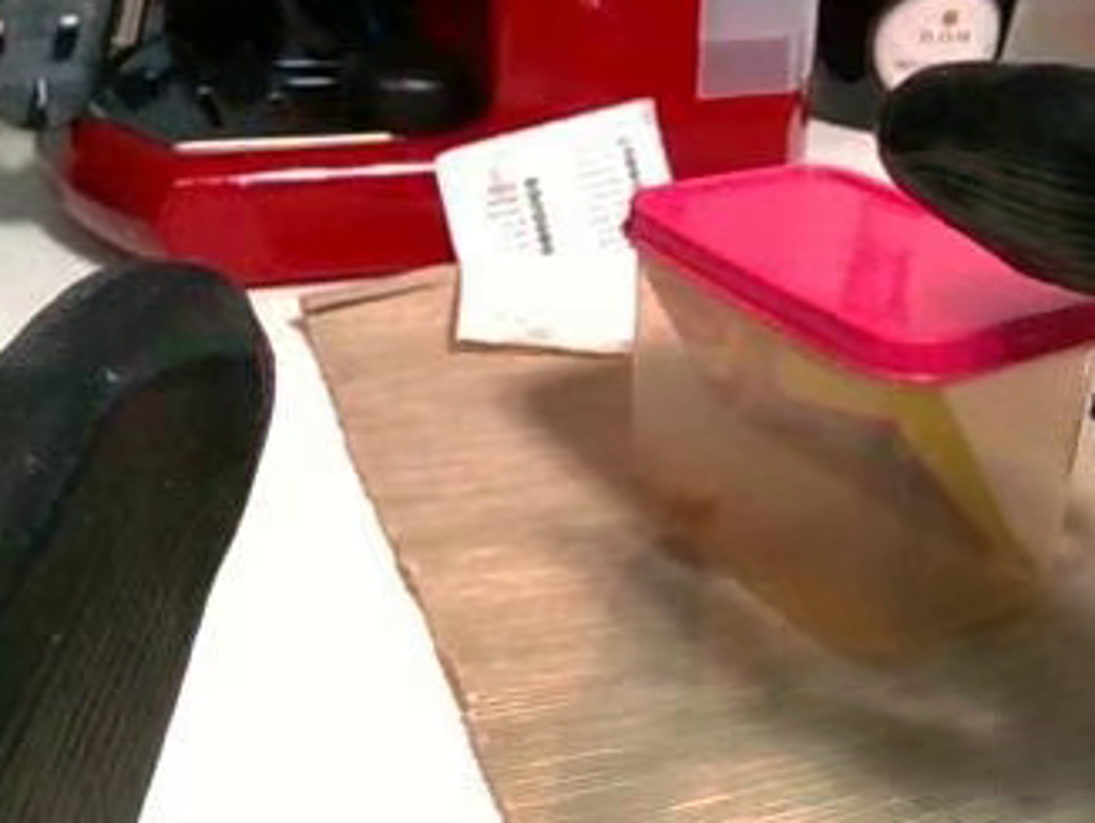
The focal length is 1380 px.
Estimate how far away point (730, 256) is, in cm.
26.2
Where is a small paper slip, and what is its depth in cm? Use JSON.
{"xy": [542, 196], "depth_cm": 42.4}
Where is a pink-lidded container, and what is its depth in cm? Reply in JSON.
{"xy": [861, 391], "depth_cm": 23.9}
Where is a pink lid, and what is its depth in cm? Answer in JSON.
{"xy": [824, 253], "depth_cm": 26.3}
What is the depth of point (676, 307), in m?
0.277
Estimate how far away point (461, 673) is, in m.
0.242
